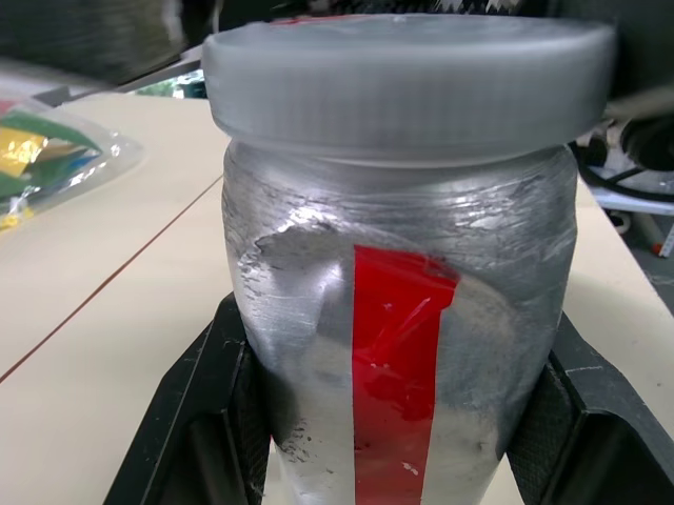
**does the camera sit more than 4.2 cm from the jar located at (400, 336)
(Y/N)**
Y

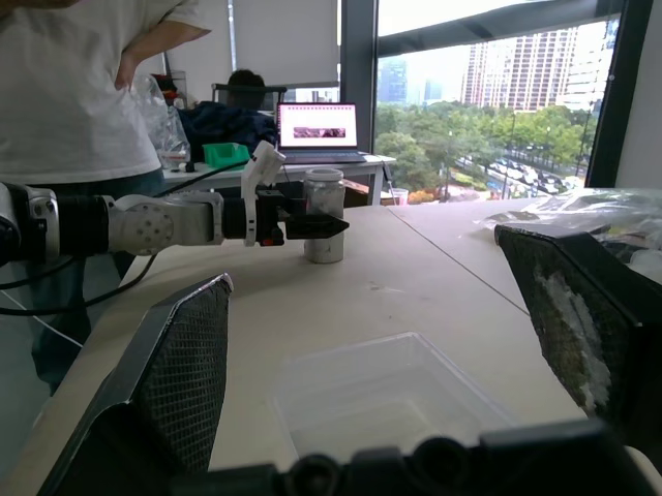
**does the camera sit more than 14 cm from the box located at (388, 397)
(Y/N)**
Y

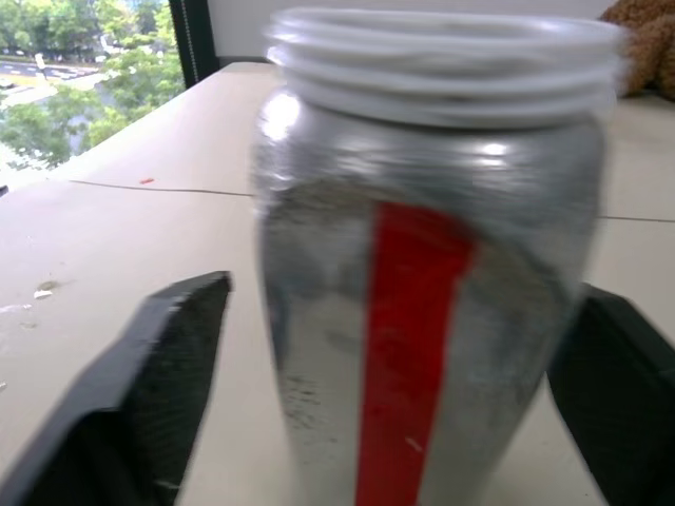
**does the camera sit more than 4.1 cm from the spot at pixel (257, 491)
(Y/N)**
Y

